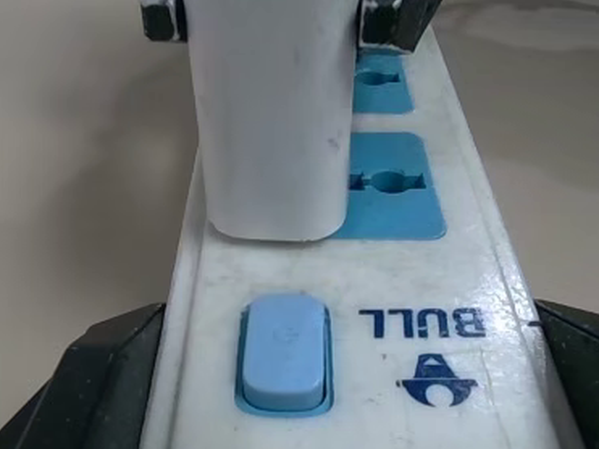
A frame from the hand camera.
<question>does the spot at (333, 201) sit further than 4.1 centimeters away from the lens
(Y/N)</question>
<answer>Y.</answer>
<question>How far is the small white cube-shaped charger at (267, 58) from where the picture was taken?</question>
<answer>I'd say 8.1 centimeters.</answer>
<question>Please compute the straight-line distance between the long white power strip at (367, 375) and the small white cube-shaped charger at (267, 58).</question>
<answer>Approximately 4.4 centimeters.</answer>
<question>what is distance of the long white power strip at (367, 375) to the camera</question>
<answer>About 8.7 centimeters.</answer>
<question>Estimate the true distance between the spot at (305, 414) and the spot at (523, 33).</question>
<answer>I'd say 20.7 centimeters.</answer>
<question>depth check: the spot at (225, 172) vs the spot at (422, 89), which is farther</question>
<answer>The more distant is the spot at (422, 89).</answer>
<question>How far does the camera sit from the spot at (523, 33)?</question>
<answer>About 24.6 centimeters from the camera.</answer>
